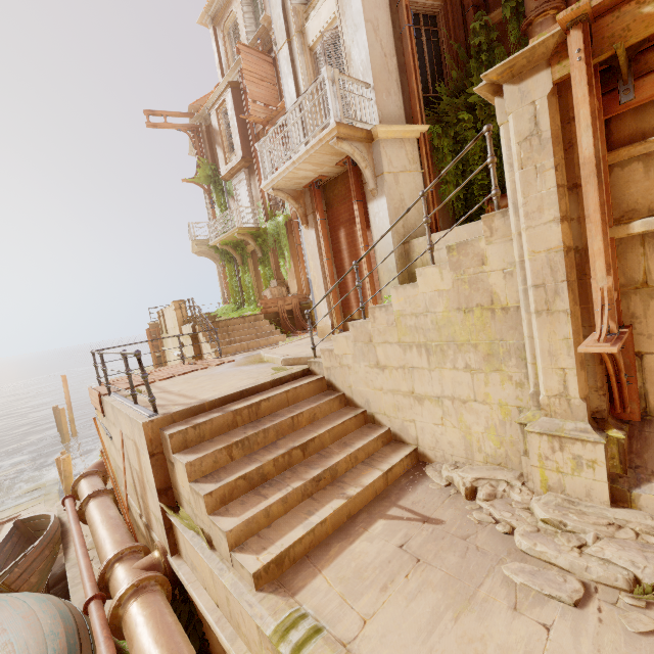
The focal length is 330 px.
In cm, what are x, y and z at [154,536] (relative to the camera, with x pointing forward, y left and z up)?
(530, 279, -341)

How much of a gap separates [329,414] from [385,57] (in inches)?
303

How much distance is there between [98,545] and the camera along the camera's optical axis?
5.56 m

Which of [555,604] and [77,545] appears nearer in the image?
[555,604]

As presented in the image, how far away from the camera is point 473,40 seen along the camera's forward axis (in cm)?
732

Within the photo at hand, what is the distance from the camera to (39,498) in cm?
1634

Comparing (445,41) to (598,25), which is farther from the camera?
(445,41)

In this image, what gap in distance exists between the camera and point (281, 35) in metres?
9.24

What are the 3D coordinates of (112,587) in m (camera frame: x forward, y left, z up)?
(4.58, 3.00, -3.64)

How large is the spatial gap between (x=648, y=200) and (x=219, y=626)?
5956 mm

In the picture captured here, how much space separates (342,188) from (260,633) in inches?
344

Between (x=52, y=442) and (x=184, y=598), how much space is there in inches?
1318

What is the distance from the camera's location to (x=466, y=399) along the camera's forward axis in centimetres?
431

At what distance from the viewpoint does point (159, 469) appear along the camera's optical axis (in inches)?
185

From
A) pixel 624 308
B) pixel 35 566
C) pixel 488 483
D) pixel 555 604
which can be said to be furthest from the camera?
pixel 35 566

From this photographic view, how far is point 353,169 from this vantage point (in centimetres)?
771

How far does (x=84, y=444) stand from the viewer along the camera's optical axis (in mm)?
27266

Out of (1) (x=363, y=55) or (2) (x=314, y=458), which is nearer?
(2) (x=314, y=458)

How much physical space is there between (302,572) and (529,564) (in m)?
2.13

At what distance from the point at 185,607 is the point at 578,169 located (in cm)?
709

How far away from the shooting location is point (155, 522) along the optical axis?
5121 mm

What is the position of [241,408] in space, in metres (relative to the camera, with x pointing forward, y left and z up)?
(5.14, 1.34, -1.28)

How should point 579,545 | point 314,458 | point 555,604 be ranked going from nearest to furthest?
1. point 555,604
2. point 579,545
3. point 314,458
